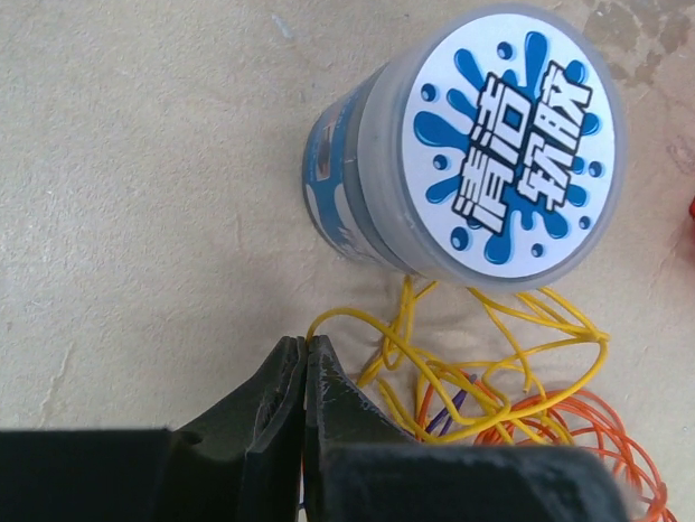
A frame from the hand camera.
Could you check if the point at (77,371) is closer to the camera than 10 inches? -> yes
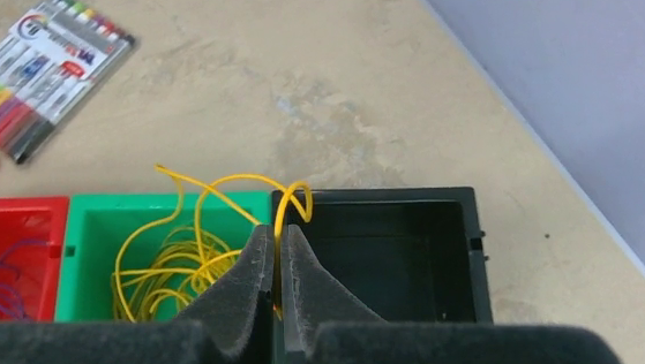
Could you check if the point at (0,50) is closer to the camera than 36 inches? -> yes
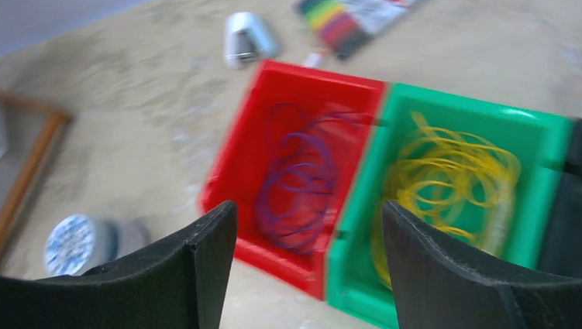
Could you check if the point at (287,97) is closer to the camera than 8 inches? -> no
